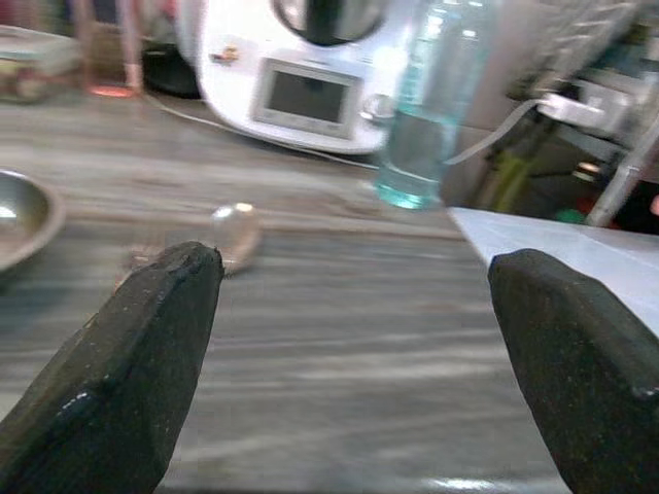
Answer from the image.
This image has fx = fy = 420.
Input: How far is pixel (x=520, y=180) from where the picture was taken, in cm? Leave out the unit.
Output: 70.2
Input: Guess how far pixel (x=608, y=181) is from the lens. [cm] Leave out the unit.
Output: 50.2
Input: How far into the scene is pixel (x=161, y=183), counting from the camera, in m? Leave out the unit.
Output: 0.371
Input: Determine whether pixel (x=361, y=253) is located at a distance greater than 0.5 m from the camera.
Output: no
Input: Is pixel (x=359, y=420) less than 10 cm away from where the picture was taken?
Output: no
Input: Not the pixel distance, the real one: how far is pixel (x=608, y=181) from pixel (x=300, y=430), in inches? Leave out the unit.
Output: 19.7
